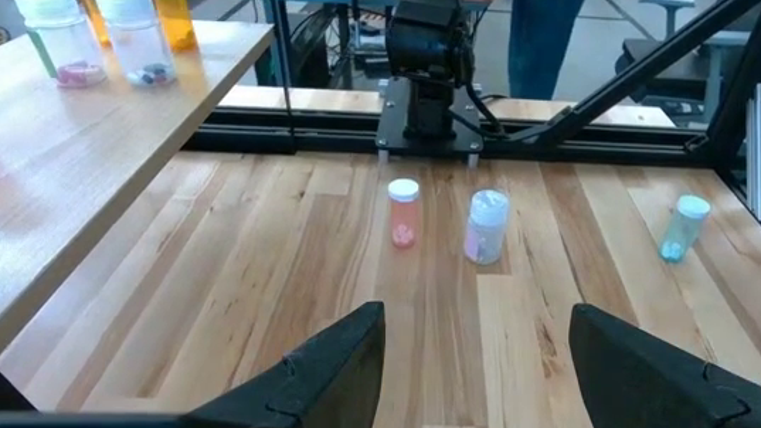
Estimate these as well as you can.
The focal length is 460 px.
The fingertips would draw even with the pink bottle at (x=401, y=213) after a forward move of 29.3 cm.
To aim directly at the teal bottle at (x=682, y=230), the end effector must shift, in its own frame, down.
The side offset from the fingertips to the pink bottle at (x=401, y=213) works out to 4.9 cm left.
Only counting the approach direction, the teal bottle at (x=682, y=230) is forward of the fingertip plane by 29.9 cm.
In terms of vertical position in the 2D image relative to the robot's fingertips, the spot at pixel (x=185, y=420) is further down.
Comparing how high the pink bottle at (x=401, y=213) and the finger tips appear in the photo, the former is higher.
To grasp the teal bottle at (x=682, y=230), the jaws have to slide right.
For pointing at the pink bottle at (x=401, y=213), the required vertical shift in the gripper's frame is down.
